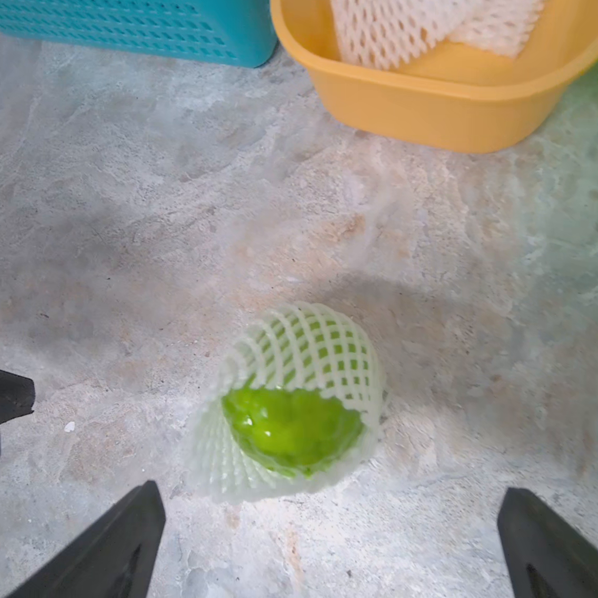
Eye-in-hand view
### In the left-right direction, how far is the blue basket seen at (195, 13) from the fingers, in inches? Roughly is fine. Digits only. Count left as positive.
+3

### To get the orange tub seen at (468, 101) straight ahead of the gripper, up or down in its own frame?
up

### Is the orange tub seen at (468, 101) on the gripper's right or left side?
right

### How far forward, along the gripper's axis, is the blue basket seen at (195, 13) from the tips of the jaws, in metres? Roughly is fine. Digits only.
0.19

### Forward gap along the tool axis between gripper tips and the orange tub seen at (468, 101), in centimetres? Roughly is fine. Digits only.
11

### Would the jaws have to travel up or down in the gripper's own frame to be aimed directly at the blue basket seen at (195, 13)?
up

